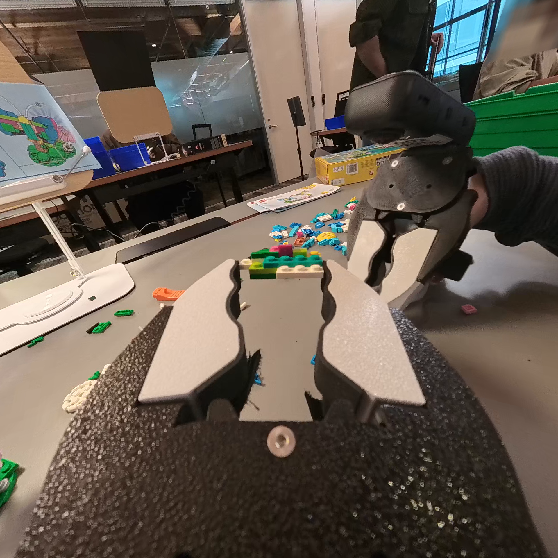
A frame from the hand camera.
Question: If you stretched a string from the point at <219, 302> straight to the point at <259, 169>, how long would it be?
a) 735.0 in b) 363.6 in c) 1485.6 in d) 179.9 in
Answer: d) 179.9 in

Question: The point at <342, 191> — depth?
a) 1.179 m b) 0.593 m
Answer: b) 0.593 m

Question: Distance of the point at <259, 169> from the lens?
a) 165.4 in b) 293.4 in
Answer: a) 165.4 in

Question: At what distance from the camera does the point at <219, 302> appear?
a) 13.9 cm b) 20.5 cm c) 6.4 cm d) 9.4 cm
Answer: d) 9.4 cm

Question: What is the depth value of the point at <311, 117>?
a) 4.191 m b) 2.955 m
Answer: a) 4.191 m

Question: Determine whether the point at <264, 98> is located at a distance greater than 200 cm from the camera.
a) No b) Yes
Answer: b) Yes

